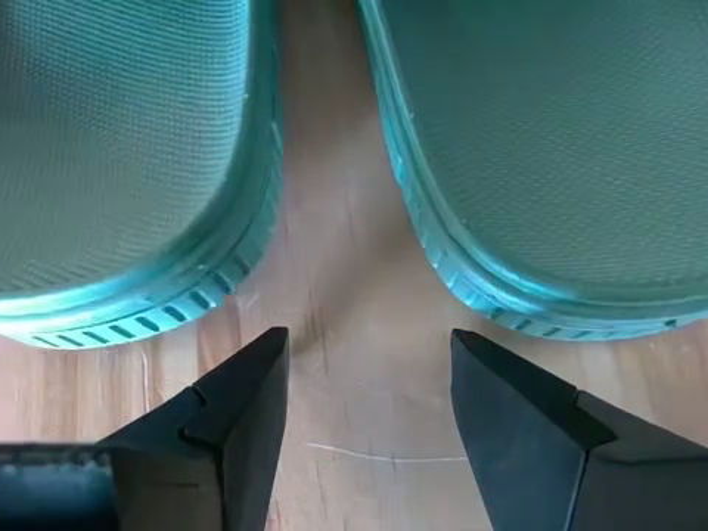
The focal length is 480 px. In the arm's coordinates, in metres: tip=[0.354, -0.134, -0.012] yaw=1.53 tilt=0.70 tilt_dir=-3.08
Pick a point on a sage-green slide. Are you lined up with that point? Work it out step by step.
Sage-green slide: pixel (593, 124)
Where the gripper would land if it went straight down: (378, 355)
Offset right in the picture ≈ 0.045 m
Offset up in the picture ≈ 0.041 m
Picture right, in the arm's axes = (cos(yaw), sin(yaw)) = (cos(1.53), sin(1.53)) = (0.041, 0.999)
Picture up, in the arm's axes = (-sin(yaw), cos(yaw)) = (-0.999, 0.041)
Move = offset right × picture right + offset up × picture up = 0.045 × (0.041, 0.999) + 0.041 × (-0.999, 0.041) = (-0.039, 0.047) m
Target = tip + move = (0.354, -0.134) + (-0.039, 0.047) = (0.315, -0.087) m
Distance to move = √((-0.039)² + 0.047²) = 0.061 m
Lined up (within 0.02 m)? 0.061 ≥ 0.02, so no
